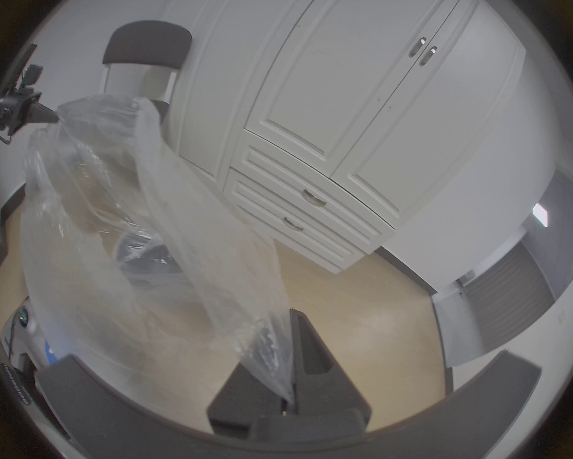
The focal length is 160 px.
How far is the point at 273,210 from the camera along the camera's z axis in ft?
2.480

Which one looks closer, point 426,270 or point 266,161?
point 266,161

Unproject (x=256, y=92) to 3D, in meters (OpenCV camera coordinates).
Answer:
(-0.106, -0.499, 0.463)

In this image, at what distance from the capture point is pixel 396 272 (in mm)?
1347

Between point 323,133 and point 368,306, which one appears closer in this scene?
point 323,133

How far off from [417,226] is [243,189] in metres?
1.353

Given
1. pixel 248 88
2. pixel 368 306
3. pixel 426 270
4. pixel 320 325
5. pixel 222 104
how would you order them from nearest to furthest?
pixel 248 88
pixel 222 104
pixel 320 325
pixel 368 306
pixel 426 270

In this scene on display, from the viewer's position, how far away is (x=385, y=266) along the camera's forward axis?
131.4 centimetres

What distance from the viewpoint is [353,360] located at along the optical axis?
1.921 feet

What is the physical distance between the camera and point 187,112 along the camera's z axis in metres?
0.552

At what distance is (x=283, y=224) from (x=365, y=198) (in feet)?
1.317

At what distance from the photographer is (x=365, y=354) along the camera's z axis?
63.3 centimetres

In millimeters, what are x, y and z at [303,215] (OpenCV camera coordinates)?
(79, -63, 723)

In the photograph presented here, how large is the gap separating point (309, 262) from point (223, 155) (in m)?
0.711

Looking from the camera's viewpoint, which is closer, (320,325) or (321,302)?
(320,325)

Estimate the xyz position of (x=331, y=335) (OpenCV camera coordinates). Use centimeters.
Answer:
(21.4, 49.3, 64.0)

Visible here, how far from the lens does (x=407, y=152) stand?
451mm

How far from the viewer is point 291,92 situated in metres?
0.442

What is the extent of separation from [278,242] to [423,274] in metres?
1.671

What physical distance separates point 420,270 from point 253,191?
180.8cm

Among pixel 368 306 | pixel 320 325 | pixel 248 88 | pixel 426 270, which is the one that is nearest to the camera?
pixel 248 88

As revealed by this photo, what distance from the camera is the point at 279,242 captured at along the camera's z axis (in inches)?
34.60

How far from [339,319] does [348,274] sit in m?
0.340
